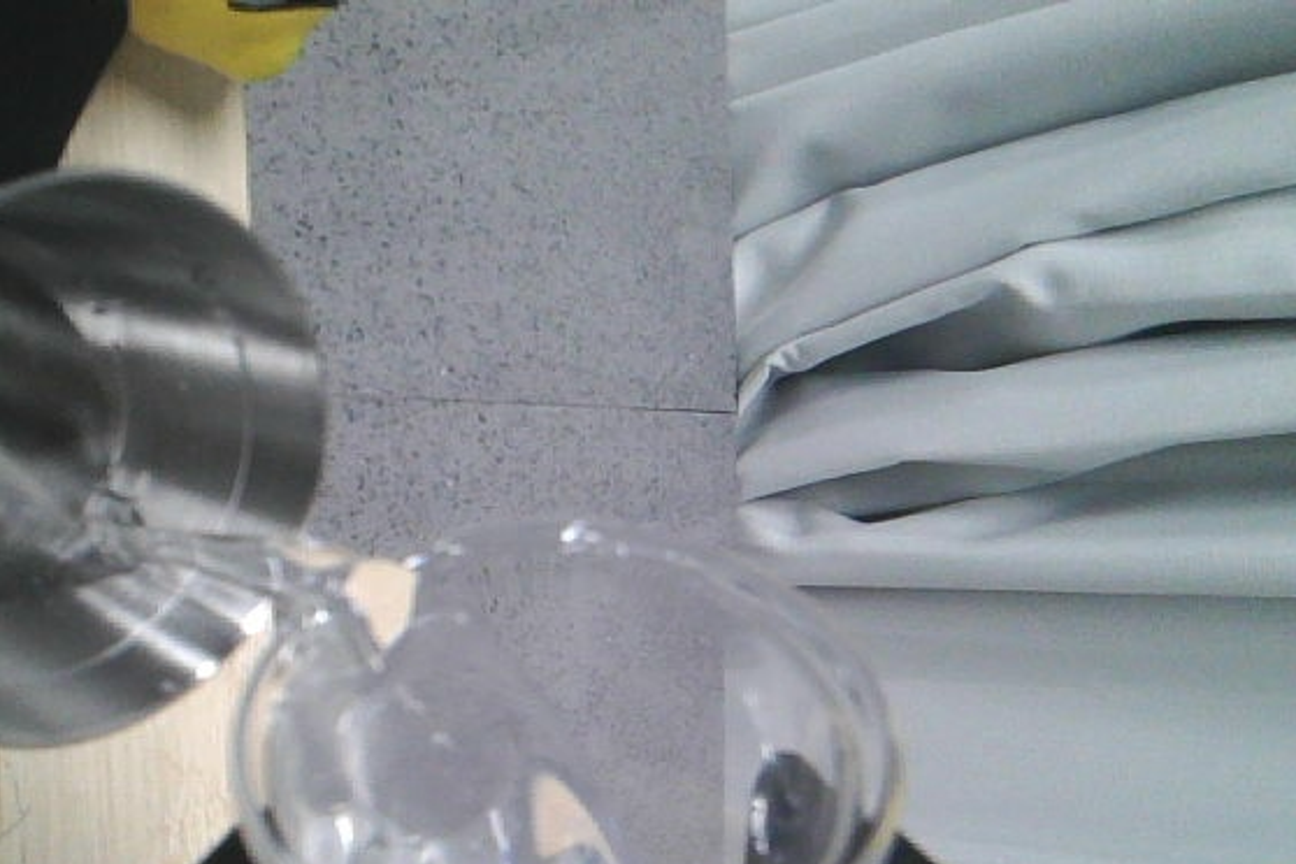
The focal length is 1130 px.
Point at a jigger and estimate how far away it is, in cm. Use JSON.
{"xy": [82, 347], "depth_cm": 10.7}
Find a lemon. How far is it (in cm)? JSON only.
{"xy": [242, 45], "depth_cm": 22.4}
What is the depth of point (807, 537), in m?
0.537
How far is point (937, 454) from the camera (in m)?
0.490
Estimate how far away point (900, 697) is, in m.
0.557
